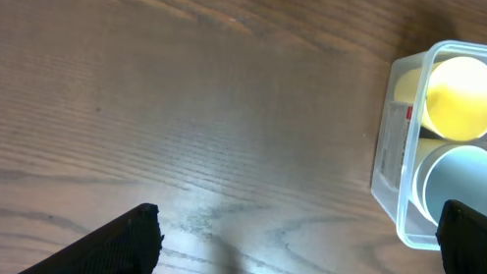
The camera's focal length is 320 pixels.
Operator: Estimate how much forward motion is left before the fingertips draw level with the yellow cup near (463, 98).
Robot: Close to 8.4 inches.
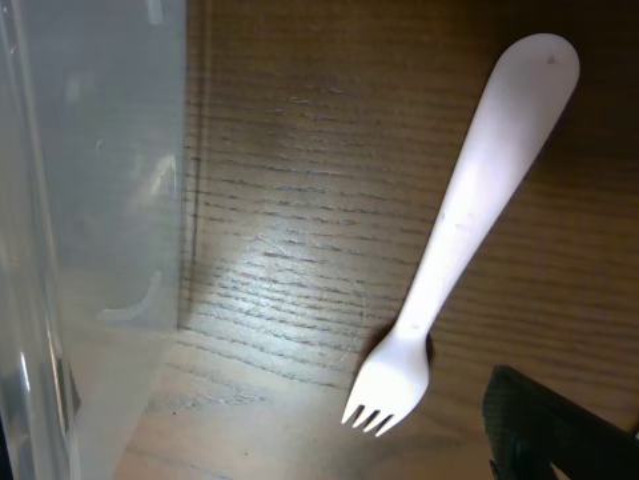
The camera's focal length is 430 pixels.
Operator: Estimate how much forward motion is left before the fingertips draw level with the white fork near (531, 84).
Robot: Close to 2.0 inches.
